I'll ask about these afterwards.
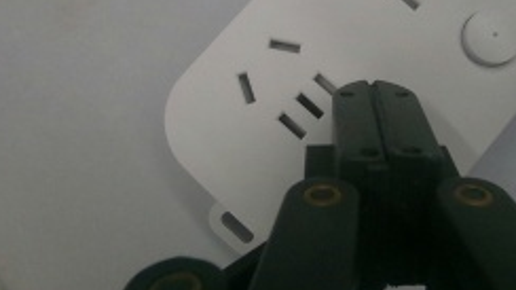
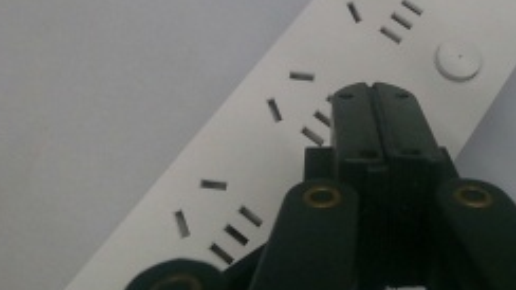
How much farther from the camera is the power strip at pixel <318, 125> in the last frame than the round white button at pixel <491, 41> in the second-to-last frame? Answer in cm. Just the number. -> 2.9
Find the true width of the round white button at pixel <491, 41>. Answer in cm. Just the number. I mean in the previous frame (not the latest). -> 1.4
